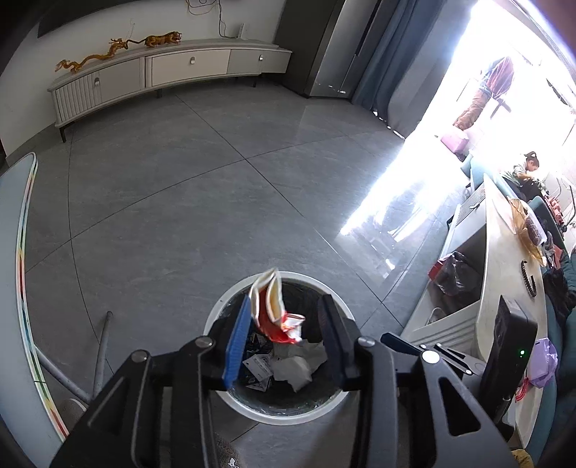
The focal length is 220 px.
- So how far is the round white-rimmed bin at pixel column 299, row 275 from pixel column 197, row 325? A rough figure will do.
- 33 centimeters
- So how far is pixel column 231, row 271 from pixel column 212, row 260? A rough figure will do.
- 7 centimeters
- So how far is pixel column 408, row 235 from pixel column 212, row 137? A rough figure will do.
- 104 centimeters
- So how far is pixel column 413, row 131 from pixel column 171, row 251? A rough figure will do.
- 218 centimeters
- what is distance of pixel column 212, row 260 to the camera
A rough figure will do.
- 62 centimeters
